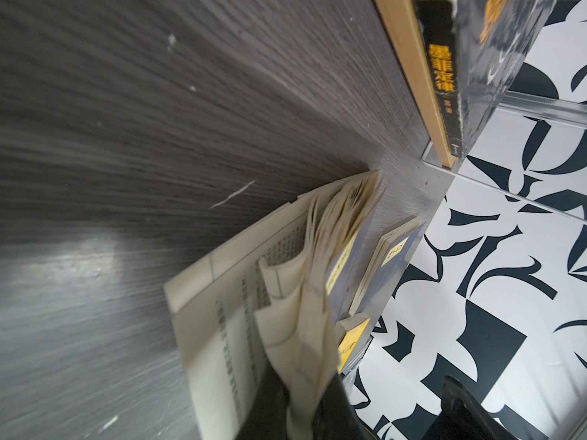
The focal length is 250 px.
Prompt: I want the one farther from the camera, the spot at [192, 101] or the spot at [178, 395].
Response: The spot at [178, 395].

Prompt: I want the one farther from the camera, the spot at [225, 68] or the spot at [451, 143].
Response: The spot at [451, 143].

Prompt: I want the one farther from the camera, the spot at [460, 64] or the spot at [13, 255].
Response: The spot at [460, 64].

Prompt: The spot at [103, 367] — depth?
Response: 10.3 centimetres.

Prompt: How far off is the spot at [13, 255] from the spot at [225, 68]?
Response: 7.8 centimetres.

Prompt: Distance, the spot at [103, 367] to the spot at [451, 143]?
Response: 26.0 centimetres.

Prompt: Distance, the spot at [192, 101] to the spot at [178, 395]?
Response: 15.6 centimetres.

